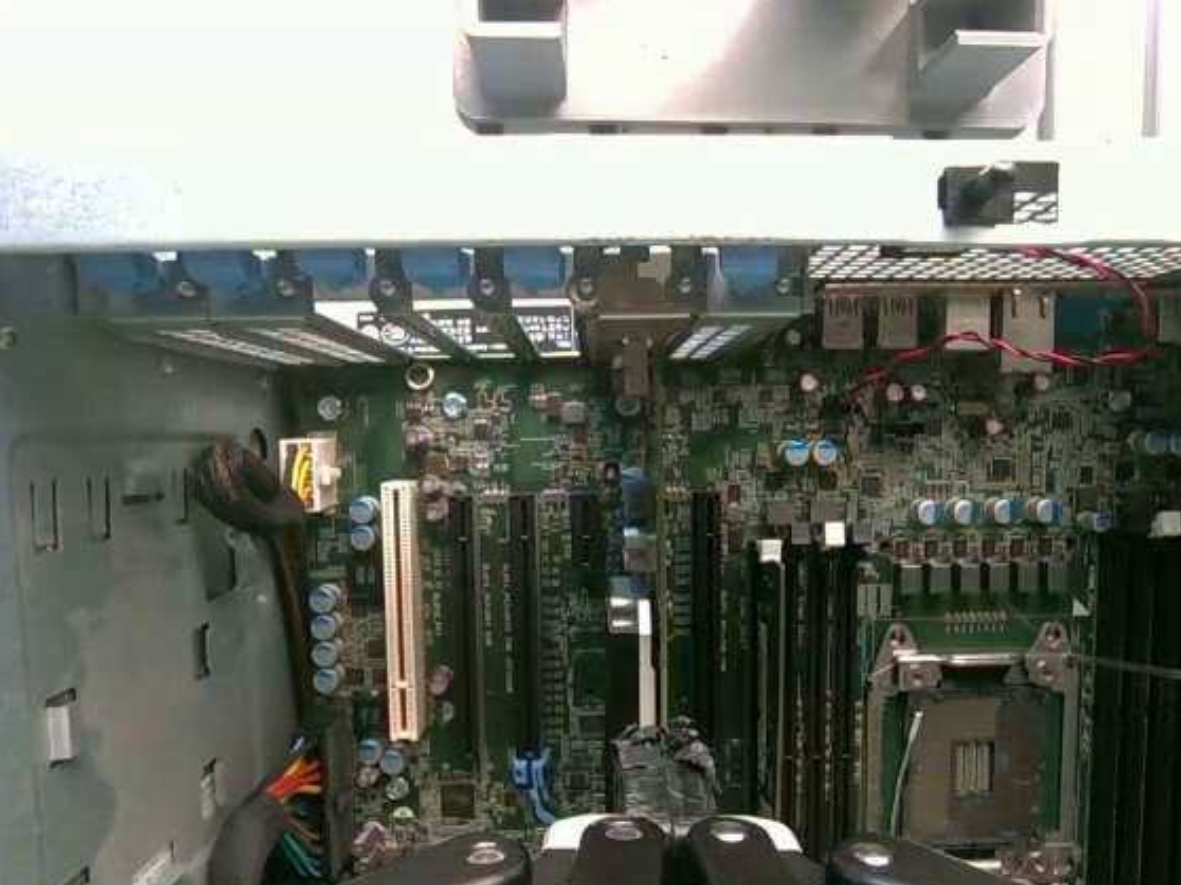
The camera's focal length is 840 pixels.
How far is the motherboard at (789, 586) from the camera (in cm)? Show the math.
Physical span ≈ 29.4 cm
Edges: (307, 566), (1151, 601)
Apparent span = √((1151 - 307)² + (601 - 566)²) = 845 px
Depth = focal length × physical span / apparent span = 840 × 29.4 / 845 = 29.2 cm
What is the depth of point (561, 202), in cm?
13.0
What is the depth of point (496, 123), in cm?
28.6
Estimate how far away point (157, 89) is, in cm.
28.2
